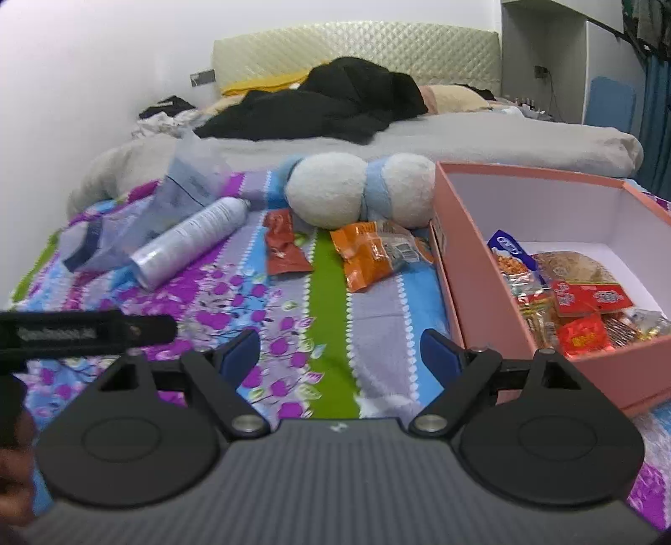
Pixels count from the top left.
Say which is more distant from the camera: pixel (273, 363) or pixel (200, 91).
Pixel (200, 91).

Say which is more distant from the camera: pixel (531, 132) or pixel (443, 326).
Pixel (531, 132).

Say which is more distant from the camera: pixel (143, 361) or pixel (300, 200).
Pixel (300, 200).

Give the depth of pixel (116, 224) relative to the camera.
Roughly 44.2 cm.

